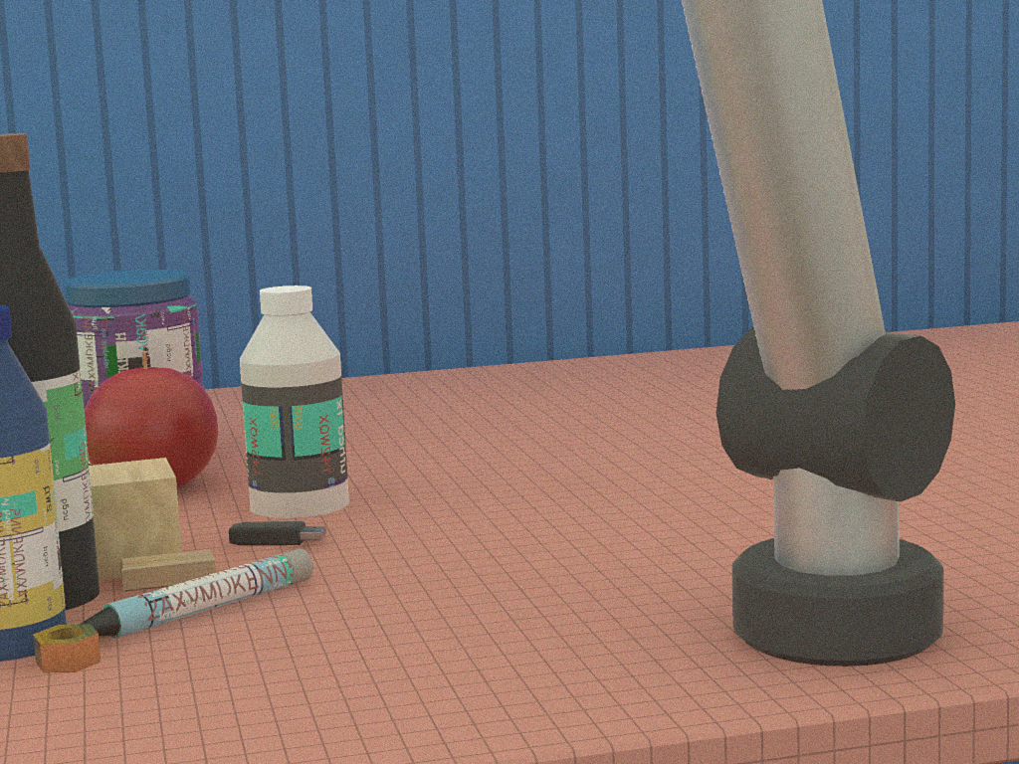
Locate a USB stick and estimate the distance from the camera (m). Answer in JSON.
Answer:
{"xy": [274, 533], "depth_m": 0.955}

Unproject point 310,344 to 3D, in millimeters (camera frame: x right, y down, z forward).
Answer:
(-114, -21, 1008)

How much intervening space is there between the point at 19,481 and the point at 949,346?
36.21 inches

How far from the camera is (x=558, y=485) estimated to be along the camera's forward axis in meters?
1.063

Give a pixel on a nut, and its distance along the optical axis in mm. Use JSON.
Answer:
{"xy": [67, 648], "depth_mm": 768}

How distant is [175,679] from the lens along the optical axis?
0.755 metres

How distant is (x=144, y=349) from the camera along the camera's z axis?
113.1 cm

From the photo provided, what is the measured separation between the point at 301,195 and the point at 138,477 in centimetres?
62.0

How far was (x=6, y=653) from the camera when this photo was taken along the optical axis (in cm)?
78.8

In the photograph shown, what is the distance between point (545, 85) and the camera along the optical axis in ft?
5.025

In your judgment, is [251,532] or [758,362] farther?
[251,532]

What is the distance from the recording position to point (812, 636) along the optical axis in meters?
0.734

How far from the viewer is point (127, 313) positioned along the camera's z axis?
1125mm

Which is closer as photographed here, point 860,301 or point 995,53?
point 860,301

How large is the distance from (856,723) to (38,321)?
1.386 feet

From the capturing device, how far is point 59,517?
0.851 meters

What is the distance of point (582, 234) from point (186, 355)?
0.508 meters

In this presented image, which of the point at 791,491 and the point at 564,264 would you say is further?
the point at 564,264

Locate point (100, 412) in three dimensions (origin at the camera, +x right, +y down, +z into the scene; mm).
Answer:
(-248, 18, 1059)
